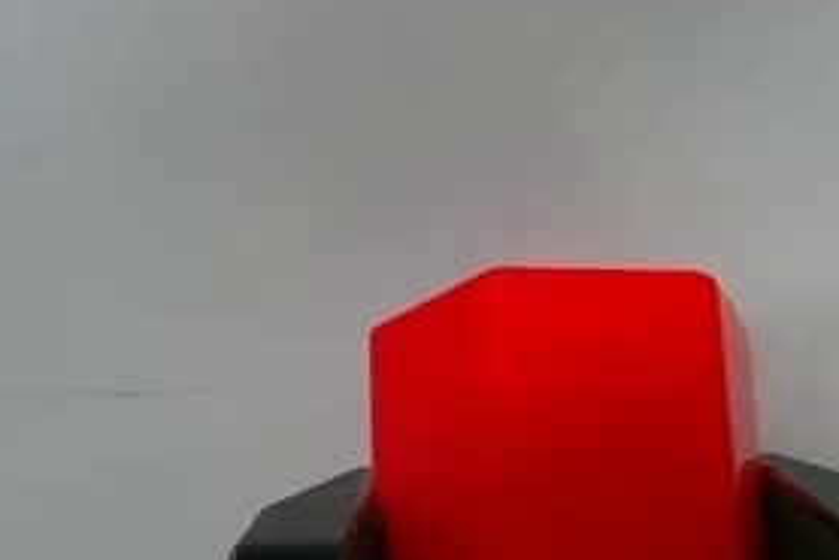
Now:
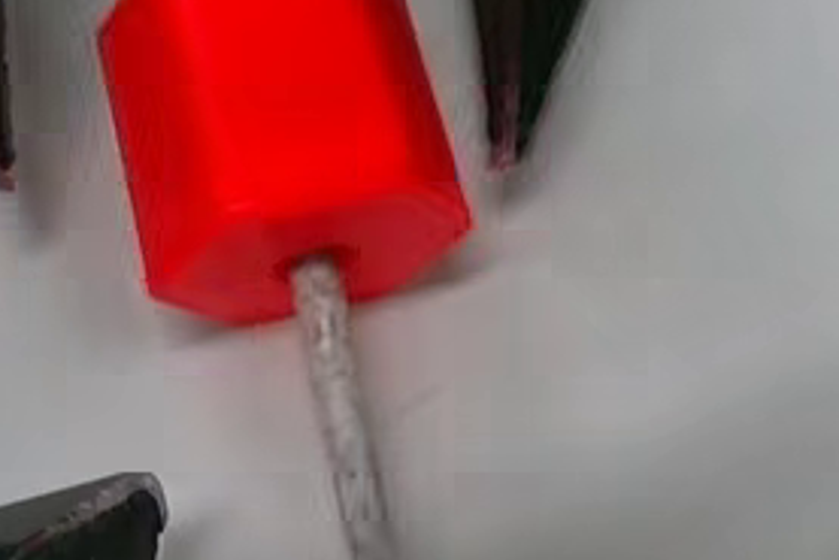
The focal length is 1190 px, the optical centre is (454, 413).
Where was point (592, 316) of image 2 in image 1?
hidden
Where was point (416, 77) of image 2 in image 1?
moved
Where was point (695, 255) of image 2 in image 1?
hidden
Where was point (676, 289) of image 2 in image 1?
hidden
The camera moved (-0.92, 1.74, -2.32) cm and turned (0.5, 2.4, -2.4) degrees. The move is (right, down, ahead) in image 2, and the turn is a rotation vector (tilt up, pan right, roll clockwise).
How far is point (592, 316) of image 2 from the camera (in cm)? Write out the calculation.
Match in image 1: hidden, so can't triangulate
Estimated depth ≈ 13.2 cm
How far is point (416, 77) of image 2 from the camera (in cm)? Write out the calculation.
Match in image 1: it moved, so can't triangulate
Estimated depth ≈ 11.5 cm
